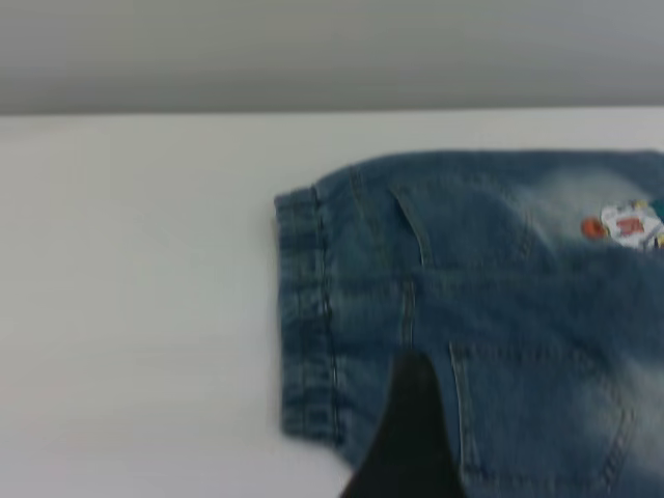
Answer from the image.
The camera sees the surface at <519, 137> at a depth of 747 mm.
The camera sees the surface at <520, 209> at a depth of 650 mm.
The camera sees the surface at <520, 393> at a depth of 515 mm.
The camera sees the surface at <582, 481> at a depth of 475 mm.
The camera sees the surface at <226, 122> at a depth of 728 mm.
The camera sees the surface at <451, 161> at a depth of 688 mm.
